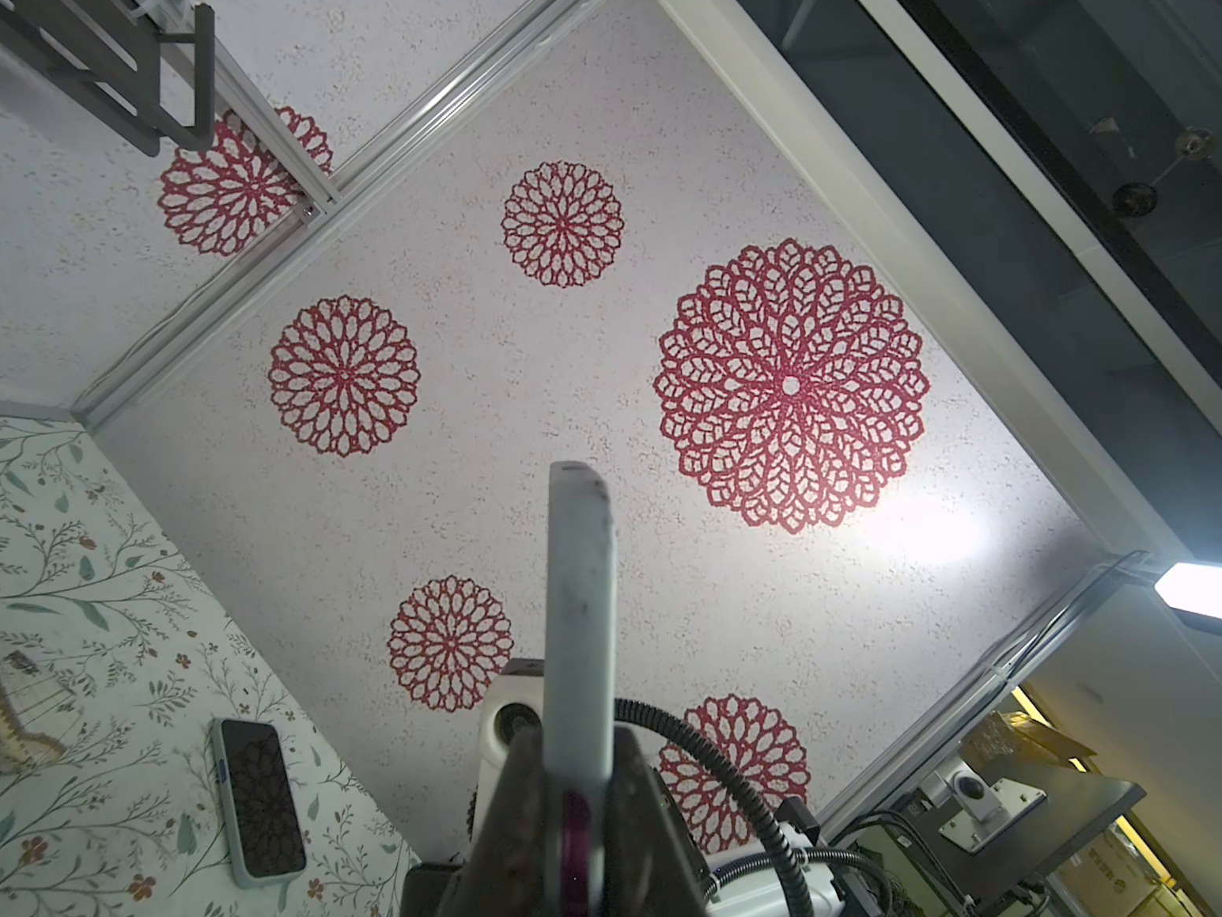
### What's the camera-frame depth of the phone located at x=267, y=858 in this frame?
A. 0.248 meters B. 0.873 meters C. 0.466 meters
C

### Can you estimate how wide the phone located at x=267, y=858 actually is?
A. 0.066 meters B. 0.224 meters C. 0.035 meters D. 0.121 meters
A

